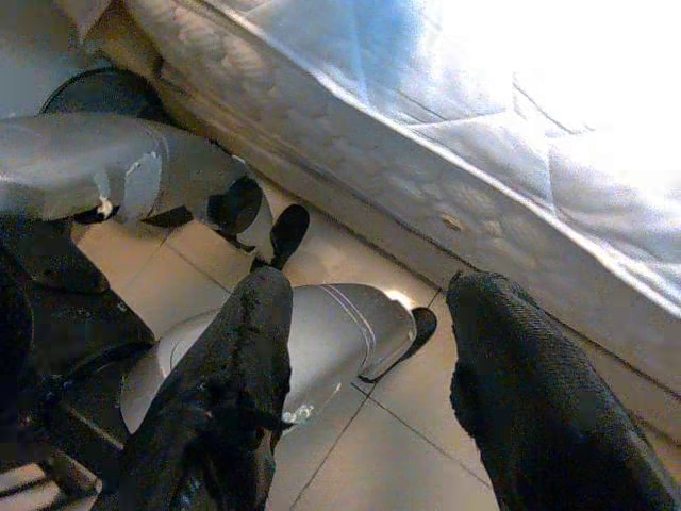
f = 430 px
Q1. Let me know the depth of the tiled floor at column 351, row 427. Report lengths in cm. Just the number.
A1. 80.9

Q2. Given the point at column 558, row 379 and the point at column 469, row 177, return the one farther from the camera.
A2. point at column 469, row 177

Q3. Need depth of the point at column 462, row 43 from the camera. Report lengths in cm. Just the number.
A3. 30.4

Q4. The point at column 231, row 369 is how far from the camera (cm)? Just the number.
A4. 6.6

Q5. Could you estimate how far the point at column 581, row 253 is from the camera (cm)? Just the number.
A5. 36.3

